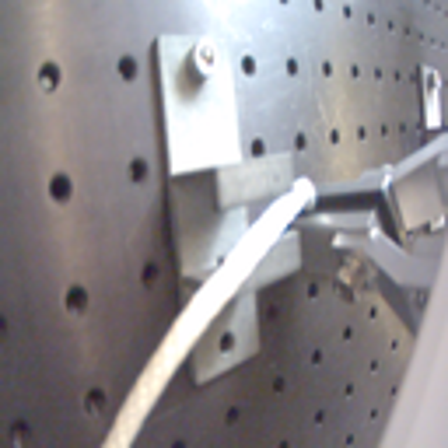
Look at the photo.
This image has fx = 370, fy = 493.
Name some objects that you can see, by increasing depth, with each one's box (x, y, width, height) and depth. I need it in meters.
1. silver metal bracket: [158, 35, 143, 350]; 0.094 m
2. metal screw: [189, 38, 28, 46]; 0.115 m
3. silver metal bracket: [420, 66, 21, 64]; 0.226 m

